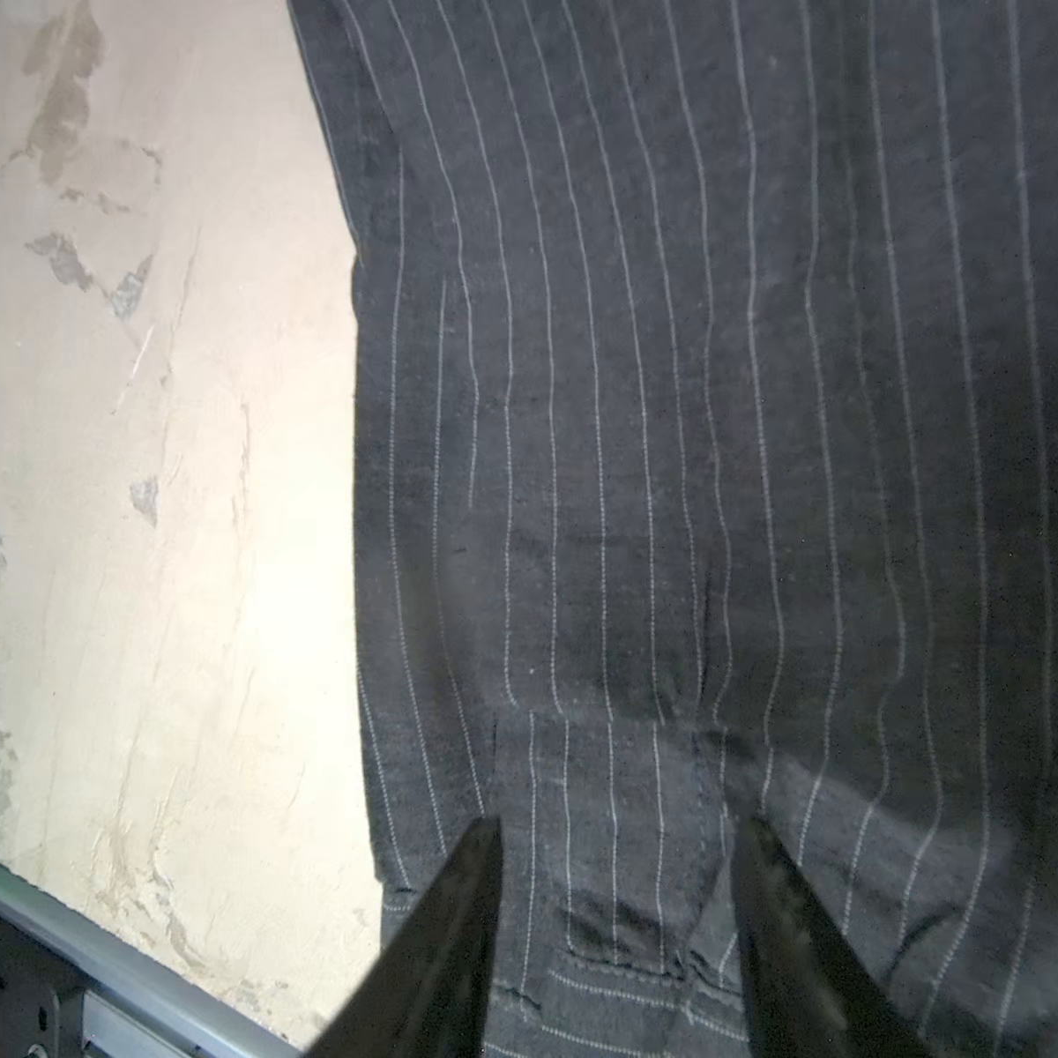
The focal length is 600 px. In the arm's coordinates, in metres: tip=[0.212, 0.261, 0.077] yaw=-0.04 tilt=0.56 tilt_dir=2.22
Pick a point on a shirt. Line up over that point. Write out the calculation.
Shirt: at (742, 413)
Spot straight below the gripper: (697, 726)
Offset right in the picture ~ 0.011 m
Offset up in the picture ~ 0.072 m
Picture right, in the arm's axes = (cos(yaw), sin(yaw)) = (cos(-0.04), sin(-0.04)) = (0.999, -0.040)
Picture up, in the arm's axes = (-sin(yaw), cos(yaw)) = (0.040, 0.999)
Move = offset right * picture right + offset up * picture up = 0.011 * (0.999, -0.040) + 0.072 * (0.040, 0.999) = (0.014, 0.071) m
Goal = tip + move = (0.212, 0.261) + (0.014, 0.071) = (0.226, 0.332) m
Distance to move = sqrt(0.014**2 + 0.071**2) = 0.072 m
Lined up already (within 0.02 m)? 0.072 >= 0.02, so no
